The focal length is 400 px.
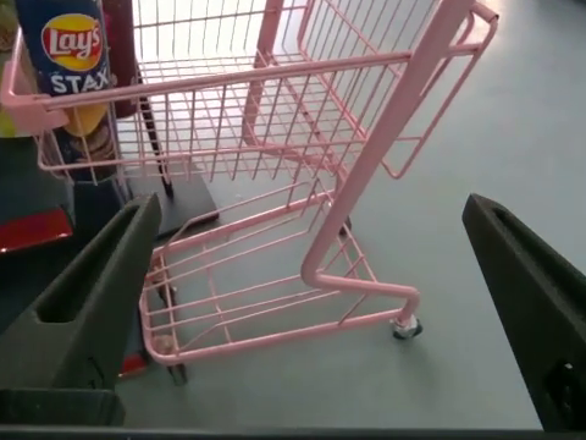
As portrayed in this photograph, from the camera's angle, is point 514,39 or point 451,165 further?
point 514,39

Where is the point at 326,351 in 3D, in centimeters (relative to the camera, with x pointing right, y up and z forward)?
(8.1, -32.3, 98.7)

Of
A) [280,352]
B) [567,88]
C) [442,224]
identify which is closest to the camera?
[280,352]

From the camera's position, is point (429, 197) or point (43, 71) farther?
point (429, 197)

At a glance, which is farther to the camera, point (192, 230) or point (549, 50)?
point (549, 50)

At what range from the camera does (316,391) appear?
92.4 centimetres

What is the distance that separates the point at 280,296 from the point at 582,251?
0.974 meters

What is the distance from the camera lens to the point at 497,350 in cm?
104.0

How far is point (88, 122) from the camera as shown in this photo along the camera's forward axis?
37.1cm

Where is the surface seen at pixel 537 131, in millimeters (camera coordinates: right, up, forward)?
(978, 355, 1632)

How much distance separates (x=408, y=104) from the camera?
408mm

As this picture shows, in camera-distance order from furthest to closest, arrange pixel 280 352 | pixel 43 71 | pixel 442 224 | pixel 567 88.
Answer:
pixel 567 88
pixel 442 224
pixel 280 352
pixel 43 71

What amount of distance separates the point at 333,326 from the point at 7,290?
72.5cm

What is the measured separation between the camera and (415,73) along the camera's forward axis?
38.5 cm

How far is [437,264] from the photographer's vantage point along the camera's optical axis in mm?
1189

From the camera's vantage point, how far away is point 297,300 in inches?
41.41

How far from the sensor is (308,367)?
3.138ft

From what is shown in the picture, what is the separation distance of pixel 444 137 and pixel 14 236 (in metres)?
1.449

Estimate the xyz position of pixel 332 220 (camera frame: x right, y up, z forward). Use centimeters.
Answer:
(5.2, -0.1, 54.2)

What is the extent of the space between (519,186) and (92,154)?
4.713 ft

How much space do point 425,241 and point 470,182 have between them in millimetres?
343

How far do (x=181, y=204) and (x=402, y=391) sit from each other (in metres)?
0.771

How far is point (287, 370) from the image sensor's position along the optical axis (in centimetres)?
94.2
